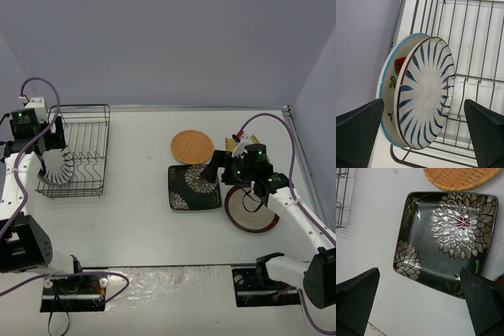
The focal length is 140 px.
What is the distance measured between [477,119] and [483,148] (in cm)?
2.3

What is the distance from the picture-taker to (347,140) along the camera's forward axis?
87 mm

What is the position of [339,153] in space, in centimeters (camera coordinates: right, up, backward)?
(-4.6, -3.9, -7.9)

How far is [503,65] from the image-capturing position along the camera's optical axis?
32.7 cm

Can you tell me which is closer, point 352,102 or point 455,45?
point 352,102

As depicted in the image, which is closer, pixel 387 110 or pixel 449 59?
pixel 387 110

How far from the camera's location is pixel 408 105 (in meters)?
0.209

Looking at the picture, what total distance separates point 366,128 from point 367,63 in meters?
0.259

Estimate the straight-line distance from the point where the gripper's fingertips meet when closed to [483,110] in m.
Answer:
0.064

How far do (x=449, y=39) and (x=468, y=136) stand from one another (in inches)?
9.97

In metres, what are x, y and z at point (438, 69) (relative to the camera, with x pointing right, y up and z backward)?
(0.038, 0.029, -0.273)

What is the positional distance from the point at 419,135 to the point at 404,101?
0.079 metres

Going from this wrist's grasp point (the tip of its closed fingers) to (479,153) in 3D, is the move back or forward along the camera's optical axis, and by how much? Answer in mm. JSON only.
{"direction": "back", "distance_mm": 47}

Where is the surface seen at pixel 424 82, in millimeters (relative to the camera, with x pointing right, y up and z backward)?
(9, 1, -238)

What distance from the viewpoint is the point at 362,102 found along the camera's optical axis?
352 millimetres

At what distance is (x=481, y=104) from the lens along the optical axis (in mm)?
331

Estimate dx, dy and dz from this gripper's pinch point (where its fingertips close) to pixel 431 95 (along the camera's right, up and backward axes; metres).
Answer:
(0.020, -0.003, -0.117)

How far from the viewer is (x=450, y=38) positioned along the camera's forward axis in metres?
0.358

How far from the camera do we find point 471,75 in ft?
1.114

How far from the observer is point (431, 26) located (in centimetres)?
37.1

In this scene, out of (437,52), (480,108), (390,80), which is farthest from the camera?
(437,52)

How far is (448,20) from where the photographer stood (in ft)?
1.188

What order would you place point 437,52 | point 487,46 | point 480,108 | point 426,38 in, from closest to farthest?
point 480,108
point 426,38
point 437,52
point 487,46

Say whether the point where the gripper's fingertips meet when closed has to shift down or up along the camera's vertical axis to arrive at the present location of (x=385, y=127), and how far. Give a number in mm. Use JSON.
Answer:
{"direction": "down", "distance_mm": 39}

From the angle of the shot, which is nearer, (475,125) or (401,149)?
(475,125)

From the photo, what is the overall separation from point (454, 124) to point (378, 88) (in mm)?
238

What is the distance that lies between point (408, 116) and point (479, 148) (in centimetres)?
12.4
